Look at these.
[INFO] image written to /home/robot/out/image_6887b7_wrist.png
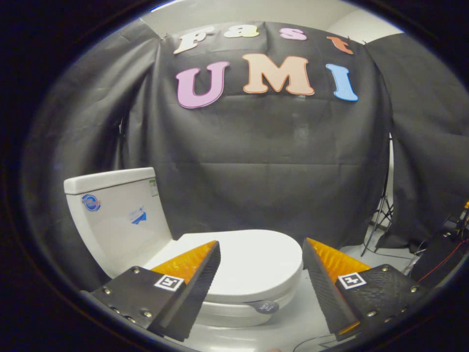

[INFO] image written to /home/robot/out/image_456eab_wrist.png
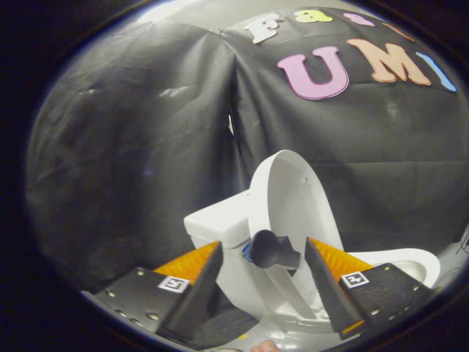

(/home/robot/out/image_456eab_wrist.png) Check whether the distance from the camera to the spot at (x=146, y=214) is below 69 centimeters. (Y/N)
Y
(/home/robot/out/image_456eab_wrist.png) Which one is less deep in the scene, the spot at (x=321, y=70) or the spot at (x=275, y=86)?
Between the spot at (x=321, y=70) and the spot at (x=275, y=86), the one that comes first in depth is the spot at (x=321, y=70).
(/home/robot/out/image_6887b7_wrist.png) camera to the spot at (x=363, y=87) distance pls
The spot at (x=363, y=87) appears at a camera distance of 55.7 centimeters.
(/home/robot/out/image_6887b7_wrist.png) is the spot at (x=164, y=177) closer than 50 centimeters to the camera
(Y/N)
N
